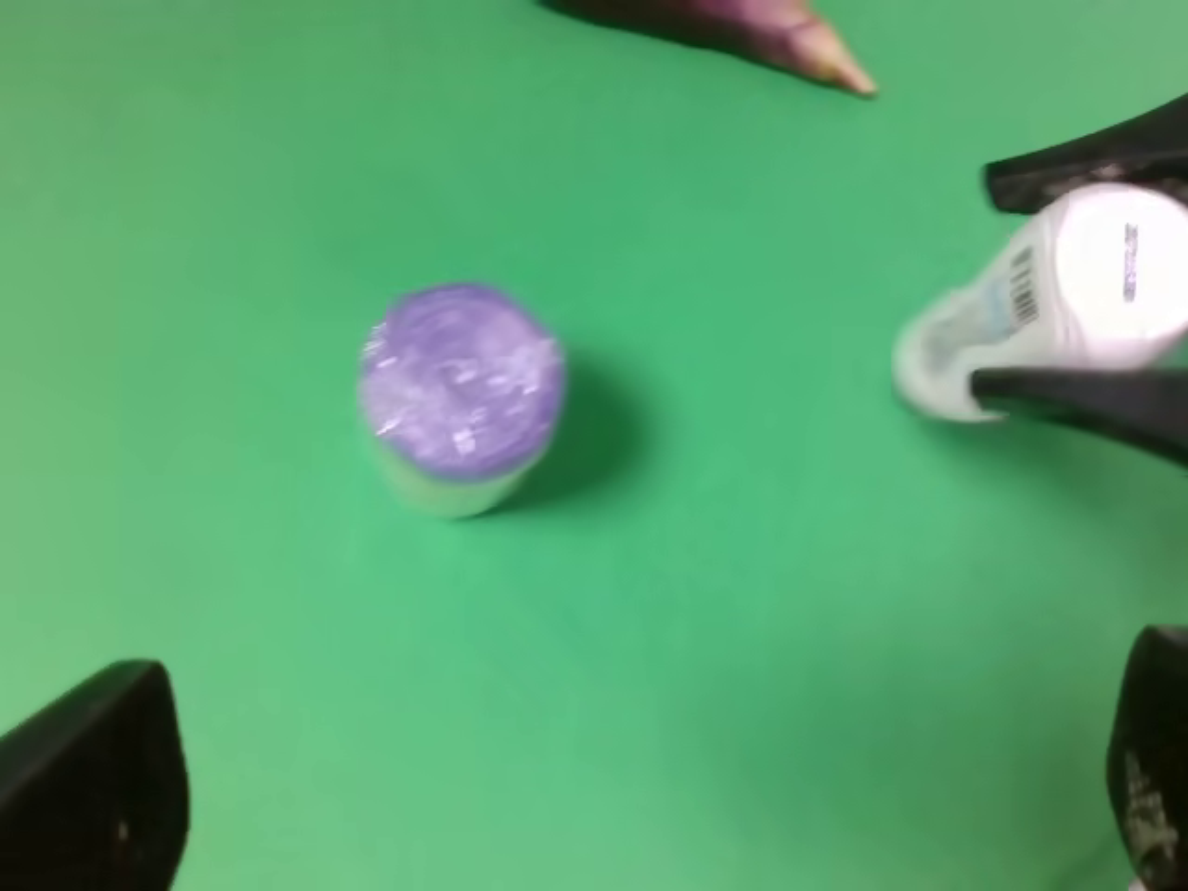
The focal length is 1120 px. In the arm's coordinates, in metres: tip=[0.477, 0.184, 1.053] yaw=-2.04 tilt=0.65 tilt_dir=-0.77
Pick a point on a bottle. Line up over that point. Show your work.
Bottle: pixel (1068, 299)
Going straight down, the gripper lands at: (427, 711)
Gap right in the image ≈ 0.147 m
Gap up in the image ≈ 0.104 m
Image right, in the arm's axes = (cos(yaw), sin(yaw)) = (cos(-2.04), sin(-2.04)) = (-0.452, -0.892)
Image up, in the arm's axes = (-sin(yaw), cos(yaw)) = (0.892, -0.452)
Move = gap right * image right + gap up * image up = 0.147 * (-0.452, -0.892) + 0.104 * (0.892, -0.452) = (0.026, -0.178) m
New position = tip + move = (0.477, 0.184) + (0.026, -0.178) = (0.503, 0.006) m
Distance to move = sqrt(0.026^2 + (-0.178)^2) = 0.180 m
Lined up before moving (within 0.02 m)? 0.180 >= 0.02, so no
